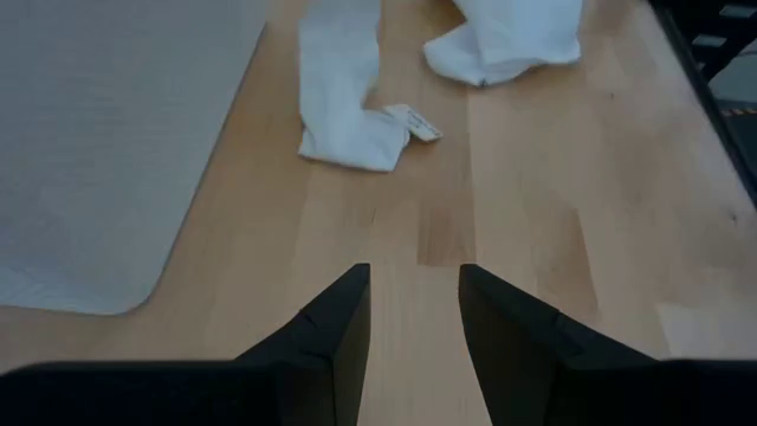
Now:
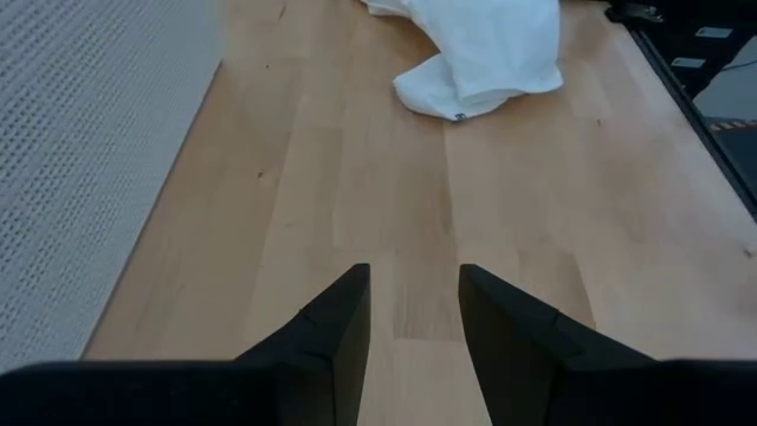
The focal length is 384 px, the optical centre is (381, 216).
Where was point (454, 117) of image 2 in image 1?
[478, 83]
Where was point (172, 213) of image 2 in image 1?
[225, 157]
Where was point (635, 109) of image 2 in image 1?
[649, 84]
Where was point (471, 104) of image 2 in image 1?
[493, 71]
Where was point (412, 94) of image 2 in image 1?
[439, 60]
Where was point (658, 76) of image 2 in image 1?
[676, 54]
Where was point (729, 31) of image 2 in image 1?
[752, 10]
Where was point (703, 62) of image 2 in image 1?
[724, 40]
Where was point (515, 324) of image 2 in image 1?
on the gripper
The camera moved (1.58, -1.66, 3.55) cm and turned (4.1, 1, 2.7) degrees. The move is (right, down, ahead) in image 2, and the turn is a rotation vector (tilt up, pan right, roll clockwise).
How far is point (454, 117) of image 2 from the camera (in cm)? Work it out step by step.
In image 1: (478, 83)
Lens distortion: small
Without the rotation = (478, 83) rotated by (-4.1, -1, -2.7) degrees = (463, 109)
Shift in x = 463 - 454 = 9 px, too small to triangulate
Depth ≈ 33.6 cm
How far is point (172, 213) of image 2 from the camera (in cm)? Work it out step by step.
In image 1: (225, 157)
Lens distortion: small
Without the rotation = (225, 157) rotated by (-4.1, -1, -2.7) degrees = (216, 192)
Shift in x = 216 - 172 = 44 px
Pixels from centre = 216 - 381 = -165 px
Depth = (focal length * move right - pixels from centre * move ahead) / shift = (384 * 1.58 - (-165) * 3.55) / 44 = (606.72 - (-585.75)) / 44 = 1192.47 / 44 = 27.1 cm
